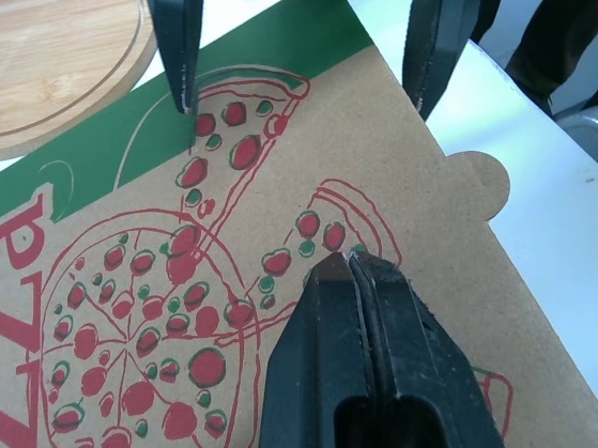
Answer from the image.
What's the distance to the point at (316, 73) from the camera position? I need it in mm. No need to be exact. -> About 139 millimeters.
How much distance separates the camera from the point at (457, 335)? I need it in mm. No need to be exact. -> About 89 millimeters.
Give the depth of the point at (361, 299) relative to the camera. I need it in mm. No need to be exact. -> About 79 millimeters.
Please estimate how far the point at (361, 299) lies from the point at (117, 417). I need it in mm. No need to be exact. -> About 81 millimeters.
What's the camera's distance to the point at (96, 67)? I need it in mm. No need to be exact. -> About 286 millimeters.
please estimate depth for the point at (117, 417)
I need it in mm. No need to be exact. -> About 116 millimeters.
